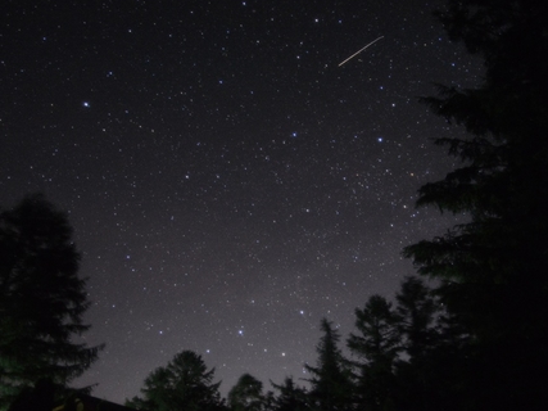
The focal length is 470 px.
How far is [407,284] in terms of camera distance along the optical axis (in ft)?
110

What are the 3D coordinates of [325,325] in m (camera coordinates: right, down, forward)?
(5.52, 12.77, 49.27)

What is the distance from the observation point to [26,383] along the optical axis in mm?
21452

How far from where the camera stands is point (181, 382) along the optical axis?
5557cm

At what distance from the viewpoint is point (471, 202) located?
1015cm

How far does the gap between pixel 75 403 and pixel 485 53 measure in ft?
47.1

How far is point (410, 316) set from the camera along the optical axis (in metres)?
33.1

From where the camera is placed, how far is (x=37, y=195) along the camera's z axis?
25.0 meters

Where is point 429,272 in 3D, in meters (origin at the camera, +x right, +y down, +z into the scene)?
(3.45, 1.50, 10.26)

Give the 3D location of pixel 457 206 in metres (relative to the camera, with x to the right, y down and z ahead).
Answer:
(4.09, 0.02, 10.32)

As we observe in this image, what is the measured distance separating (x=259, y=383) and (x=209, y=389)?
10588mm

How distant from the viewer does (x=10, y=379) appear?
21.4m

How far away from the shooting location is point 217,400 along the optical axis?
186ft

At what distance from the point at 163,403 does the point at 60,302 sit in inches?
1435

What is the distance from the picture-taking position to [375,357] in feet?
111
